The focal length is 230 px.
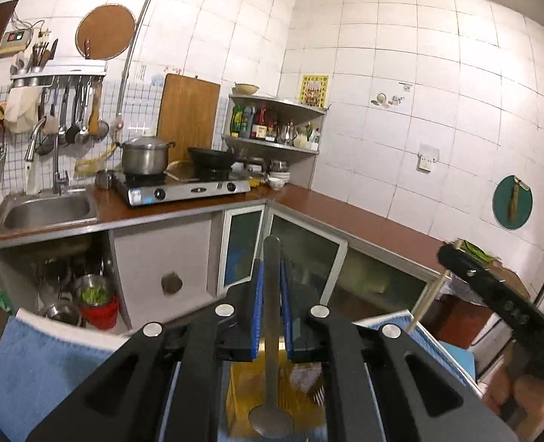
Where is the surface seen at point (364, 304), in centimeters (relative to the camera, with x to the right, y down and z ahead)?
(49.7, 45.2, 112.4)

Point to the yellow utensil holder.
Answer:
(241, 394)

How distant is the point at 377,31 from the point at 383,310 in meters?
1.896

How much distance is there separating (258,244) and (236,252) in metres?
0.168

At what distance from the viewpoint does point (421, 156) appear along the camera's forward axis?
1.235 metres

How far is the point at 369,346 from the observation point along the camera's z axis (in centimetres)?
6.8

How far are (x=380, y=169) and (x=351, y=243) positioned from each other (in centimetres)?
69.4

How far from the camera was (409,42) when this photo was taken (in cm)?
105.3

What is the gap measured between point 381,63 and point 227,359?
183.7 cm

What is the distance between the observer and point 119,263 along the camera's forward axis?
2.730 feet

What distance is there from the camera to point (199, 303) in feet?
4.322

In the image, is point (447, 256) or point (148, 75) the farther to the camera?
point (148, 75)

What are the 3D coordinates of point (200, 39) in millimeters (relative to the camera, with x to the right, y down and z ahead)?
(-477, -1199, 1141)

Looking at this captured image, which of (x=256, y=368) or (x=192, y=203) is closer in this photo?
(x=256, y=368)

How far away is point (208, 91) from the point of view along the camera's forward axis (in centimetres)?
136.5

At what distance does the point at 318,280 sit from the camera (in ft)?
4.139

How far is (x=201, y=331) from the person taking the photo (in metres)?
0.068

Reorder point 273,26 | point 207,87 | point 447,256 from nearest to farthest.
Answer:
point 447,256
point 207,87
point 273,26
